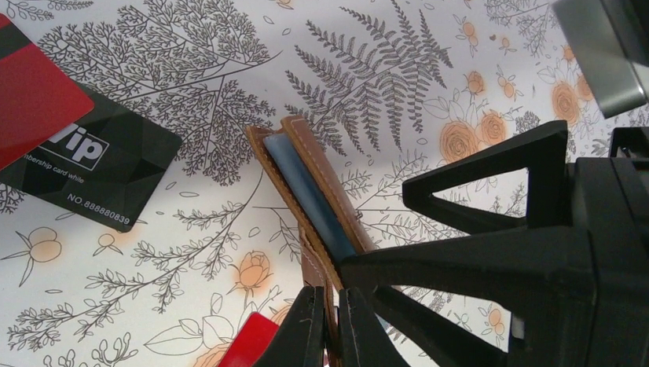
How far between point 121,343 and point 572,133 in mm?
382

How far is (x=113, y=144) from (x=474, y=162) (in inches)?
6.73

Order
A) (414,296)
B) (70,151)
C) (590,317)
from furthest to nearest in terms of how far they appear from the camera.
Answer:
(414,296) > (70,151) > (590,317)

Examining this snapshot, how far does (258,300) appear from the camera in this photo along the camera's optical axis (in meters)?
0.182

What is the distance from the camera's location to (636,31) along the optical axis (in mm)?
75

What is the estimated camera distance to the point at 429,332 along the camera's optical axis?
0.116m

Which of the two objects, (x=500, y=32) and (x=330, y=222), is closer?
(x=330, y=222)

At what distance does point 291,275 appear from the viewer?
19.1 cm

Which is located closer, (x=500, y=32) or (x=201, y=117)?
(x=201, y=117)

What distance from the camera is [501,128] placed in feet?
0.902

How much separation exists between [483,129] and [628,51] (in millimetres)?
196

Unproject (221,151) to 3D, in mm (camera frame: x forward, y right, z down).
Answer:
(182, -55, -17)

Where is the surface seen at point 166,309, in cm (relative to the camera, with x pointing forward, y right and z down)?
(16.4, -7.6, 6.1)

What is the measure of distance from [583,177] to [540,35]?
0.908 ft

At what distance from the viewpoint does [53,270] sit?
14.7cm

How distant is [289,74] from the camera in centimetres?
20.3

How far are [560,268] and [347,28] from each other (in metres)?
0.197

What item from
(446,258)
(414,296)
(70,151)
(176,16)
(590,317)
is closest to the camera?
(590,317)

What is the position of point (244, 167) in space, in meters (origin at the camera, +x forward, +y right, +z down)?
(0.186, -0.044, -0.009)

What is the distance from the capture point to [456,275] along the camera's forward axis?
91 mm

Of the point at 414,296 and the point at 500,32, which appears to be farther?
the point at 500,32

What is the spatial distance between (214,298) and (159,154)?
0.255 feet

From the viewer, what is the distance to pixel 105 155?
0.160 meters
